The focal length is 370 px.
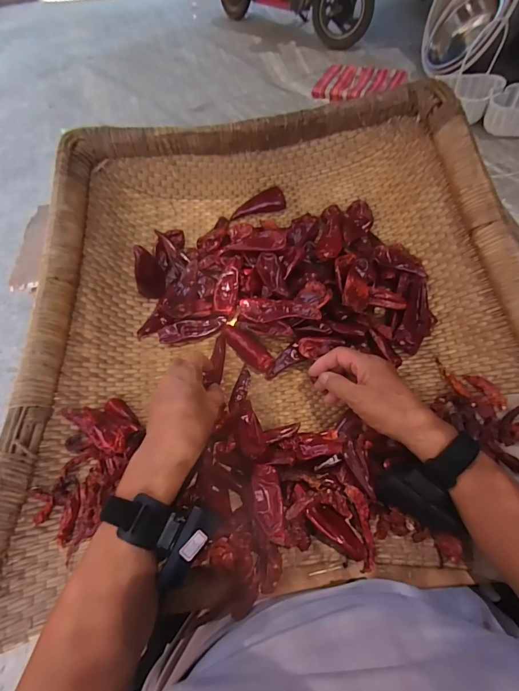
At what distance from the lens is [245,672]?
0.230 m

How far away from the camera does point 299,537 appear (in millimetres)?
348

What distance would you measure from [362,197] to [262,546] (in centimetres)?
51.6

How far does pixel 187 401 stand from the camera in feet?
1.185

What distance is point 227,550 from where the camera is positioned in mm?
343

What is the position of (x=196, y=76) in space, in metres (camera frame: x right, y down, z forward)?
(-0.369, -1.575, 2.177)

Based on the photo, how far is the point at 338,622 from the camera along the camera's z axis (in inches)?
10.02

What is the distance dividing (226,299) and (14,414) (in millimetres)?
283

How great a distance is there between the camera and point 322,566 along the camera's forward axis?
34.9 centimetres

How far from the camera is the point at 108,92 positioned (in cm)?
220.9

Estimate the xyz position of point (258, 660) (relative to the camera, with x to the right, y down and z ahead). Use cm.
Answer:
(-0.1, 20.1, 23.7)

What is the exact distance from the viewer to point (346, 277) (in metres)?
0.482

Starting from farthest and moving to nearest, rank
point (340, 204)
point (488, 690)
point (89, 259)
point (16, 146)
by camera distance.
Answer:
point (16, 146) > point (340, 204) > point (89, 259) > point (488, 690)

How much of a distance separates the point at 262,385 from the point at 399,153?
41.5cm

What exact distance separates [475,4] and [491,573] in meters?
2.462

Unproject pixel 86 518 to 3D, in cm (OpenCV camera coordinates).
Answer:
(-17.5, 17.6, 37.7)

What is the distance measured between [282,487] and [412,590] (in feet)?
0.444

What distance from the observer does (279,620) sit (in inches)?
10.51

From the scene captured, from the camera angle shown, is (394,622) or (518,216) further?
(518,216)

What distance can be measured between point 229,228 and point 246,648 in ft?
1.672

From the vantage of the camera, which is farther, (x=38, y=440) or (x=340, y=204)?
(x=340, y=204)

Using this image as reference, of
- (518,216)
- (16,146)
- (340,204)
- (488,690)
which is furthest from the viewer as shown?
(16,146)

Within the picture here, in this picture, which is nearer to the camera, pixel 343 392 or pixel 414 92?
pixel 343 392
